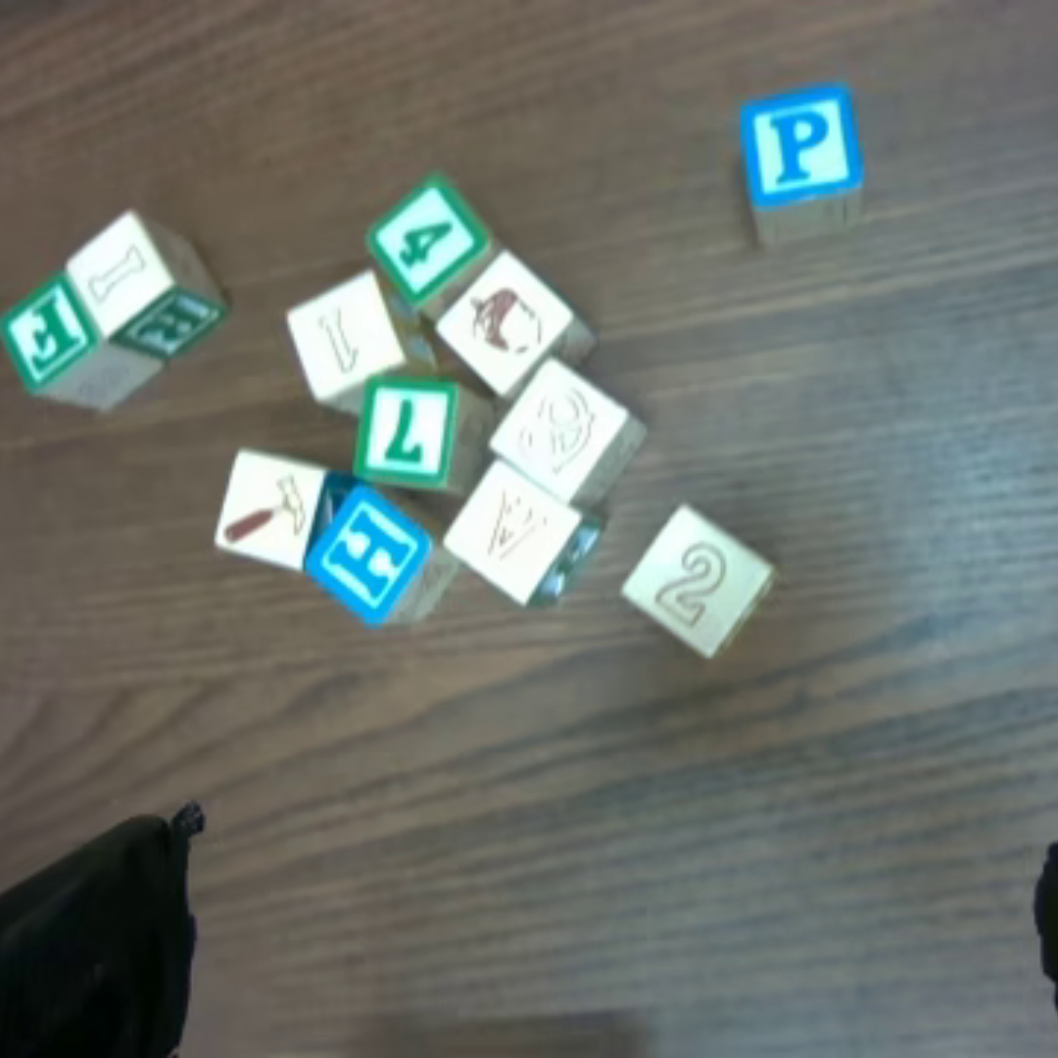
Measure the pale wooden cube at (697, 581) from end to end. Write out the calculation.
Actual size ≈ 3.1 cm
Opposite edges: (651, 549), (747, 617)
Size in the image = √((747 − 651)² + (617 − 549)²) = 118 px
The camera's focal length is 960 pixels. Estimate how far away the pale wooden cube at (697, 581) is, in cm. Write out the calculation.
Distance from the camera = focal length × actual size / size in the image = 960 × 3.1 / 118 = 25.2 cm
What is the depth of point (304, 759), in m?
0.31
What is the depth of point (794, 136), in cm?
25.7
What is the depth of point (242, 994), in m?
0.30
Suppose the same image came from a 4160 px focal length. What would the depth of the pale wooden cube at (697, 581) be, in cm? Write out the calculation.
Distance from the camera = focal length × actual size / size in the image = 4160 × 3.1 / 118 = 109.3 cm
